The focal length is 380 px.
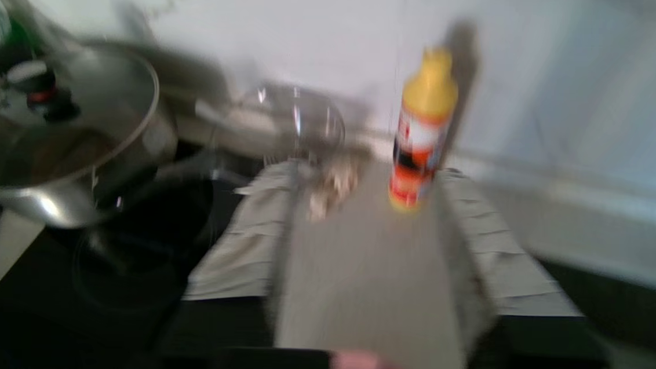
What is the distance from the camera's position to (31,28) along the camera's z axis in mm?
584

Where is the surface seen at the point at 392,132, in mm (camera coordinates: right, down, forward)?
(90, -73, 535)

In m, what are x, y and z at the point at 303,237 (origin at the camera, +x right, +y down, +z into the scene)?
(-0.033, 0.071, 0.499)

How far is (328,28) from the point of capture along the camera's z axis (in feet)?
1.468

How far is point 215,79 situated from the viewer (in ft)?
1.835

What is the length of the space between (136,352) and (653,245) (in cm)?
64.0

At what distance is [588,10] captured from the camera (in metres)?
0.359

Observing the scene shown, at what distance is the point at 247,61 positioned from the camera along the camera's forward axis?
51.8 cm

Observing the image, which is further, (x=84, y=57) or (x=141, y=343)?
(x=84, y=57)

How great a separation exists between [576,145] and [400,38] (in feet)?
0.848

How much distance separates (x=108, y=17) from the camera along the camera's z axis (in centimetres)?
52.9

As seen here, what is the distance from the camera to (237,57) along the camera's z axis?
0.518 metres

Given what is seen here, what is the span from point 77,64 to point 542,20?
60.4 cm

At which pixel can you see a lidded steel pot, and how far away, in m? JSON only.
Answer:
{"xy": [56, 147], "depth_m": 0.484}

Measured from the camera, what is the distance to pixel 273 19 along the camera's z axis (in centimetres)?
45.9

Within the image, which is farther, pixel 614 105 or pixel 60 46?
pixel 60 46

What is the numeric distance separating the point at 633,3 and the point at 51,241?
2.327ft
